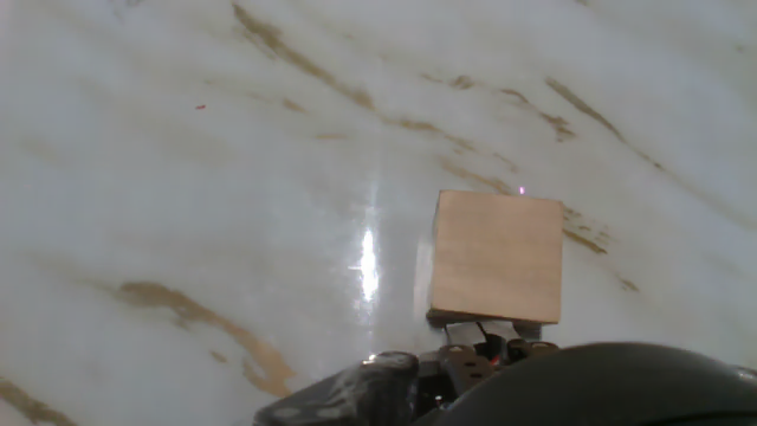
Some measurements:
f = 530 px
Q1. Tell me if the block is wider than 24 millimeters.
A1. yes

Q2. How far does the camera sit from the block, in millimetres? Just the number.
A2. 213

